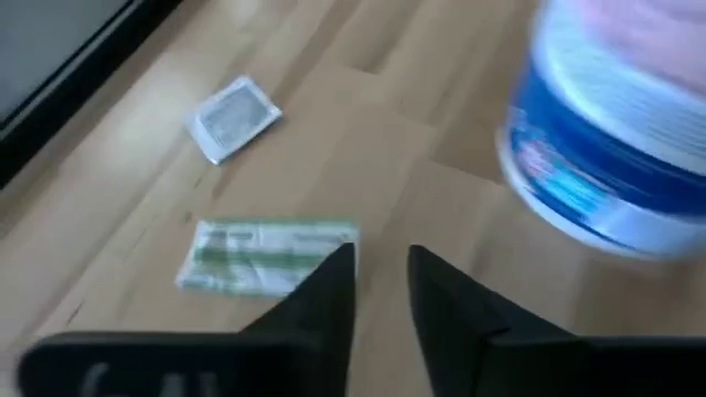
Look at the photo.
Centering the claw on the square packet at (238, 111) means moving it 9 cm left and 3 cm up.
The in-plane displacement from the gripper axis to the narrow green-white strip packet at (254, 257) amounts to 6 cm left and 4 cm down.
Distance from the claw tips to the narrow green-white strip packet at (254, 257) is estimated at 10 cm.
